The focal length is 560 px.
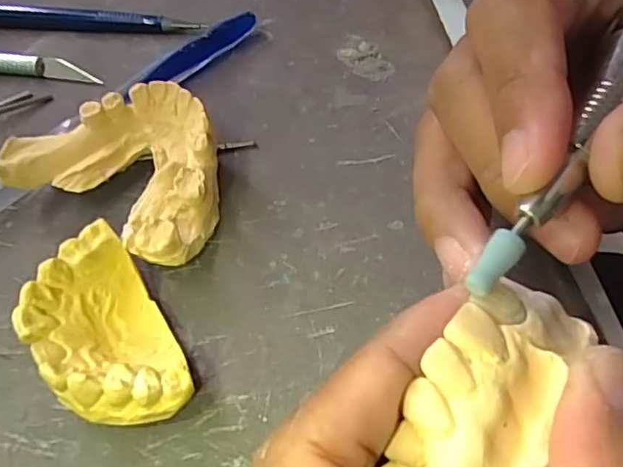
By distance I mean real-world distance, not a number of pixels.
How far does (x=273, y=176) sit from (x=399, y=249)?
5.5cm

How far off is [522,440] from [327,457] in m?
0.03

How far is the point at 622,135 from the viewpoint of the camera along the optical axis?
99 mm

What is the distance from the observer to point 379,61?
23.9cm

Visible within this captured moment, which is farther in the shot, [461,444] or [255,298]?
[255,298]

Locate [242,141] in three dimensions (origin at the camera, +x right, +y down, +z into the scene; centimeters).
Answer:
(-2.6, -3.5, 21.4)

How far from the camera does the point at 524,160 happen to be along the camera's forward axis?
0.335 feet

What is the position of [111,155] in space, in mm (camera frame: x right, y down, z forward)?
(-67, -27, 196)

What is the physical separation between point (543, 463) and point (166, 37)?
0.753 ft

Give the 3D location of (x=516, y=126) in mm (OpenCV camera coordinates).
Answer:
(40, -21, 106)

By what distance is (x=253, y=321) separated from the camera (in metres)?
0.17

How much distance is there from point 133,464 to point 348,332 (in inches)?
2.58

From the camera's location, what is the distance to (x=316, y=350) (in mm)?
166

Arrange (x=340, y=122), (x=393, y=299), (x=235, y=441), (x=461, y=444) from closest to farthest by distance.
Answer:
(x=461, y=444) < (x=235, y=441) < (x=393, y=299) < (x=340, y=122)

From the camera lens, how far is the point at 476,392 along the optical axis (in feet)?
0.31

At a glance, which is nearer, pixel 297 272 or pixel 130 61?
pixel 297 272

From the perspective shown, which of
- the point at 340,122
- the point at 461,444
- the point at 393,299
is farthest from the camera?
the point at 340,122

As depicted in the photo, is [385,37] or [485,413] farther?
[385,37]

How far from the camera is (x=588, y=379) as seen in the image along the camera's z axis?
90 mm

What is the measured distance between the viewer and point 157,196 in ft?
0.61

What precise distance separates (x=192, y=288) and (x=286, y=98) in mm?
90

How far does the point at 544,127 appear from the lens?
10.2cm

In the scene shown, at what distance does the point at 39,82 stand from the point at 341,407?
0.21m
